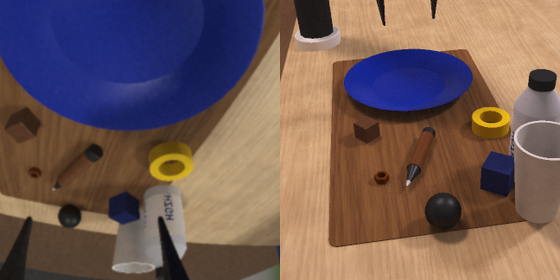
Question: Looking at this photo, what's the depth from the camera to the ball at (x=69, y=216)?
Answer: From the viewpoint of this photo, the ball at (x=69, y=216) is 35.9 cm away.

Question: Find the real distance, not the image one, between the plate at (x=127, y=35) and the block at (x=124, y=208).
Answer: The segment joining the plate at (x=127, y=35) and the block at (x=124, y=208) has a length of 24.0 cm.

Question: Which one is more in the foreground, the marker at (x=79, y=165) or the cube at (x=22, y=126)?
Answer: Of the cube at (x=22, y=126) and the marker at (x=79, y=165), the one nearer the lens is the cube.

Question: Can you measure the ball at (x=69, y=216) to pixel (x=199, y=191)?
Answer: Taking depth into account, the ball at (x=69, y=216) and pixel (x=199, y=191) are 20.6 cm apart.

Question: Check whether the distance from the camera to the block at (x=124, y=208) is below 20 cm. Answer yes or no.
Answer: No.

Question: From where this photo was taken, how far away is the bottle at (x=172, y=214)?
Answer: Looking through the camera, the bottle at (x=172, y=214) is about 31.8 cm away.

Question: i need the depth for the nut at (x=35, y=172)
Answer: The distance between the lens and the nut at (x=35, y=172) is 30.7 cm.

